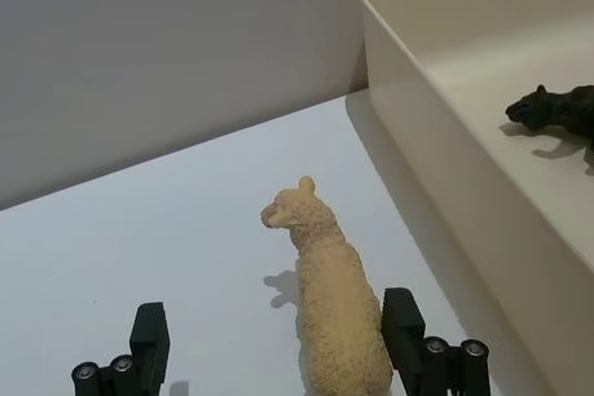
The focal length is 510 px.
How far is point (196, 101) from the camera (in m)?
0.313
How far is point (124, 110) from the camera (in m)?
0.301
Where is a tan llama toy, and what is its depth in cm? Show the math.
Position in the image: (333, 312)
Edges: (297, 312), (372, 292)
Size in pixels = √((372 - 297)² + (312 - 292)²) = 78 px
Real size ≈ 2.7 cm
Depth = focal length · real size / size in pixels = 510 · 2.7 / 78 = 17.7 cm
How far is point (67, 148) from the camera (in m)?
0.304
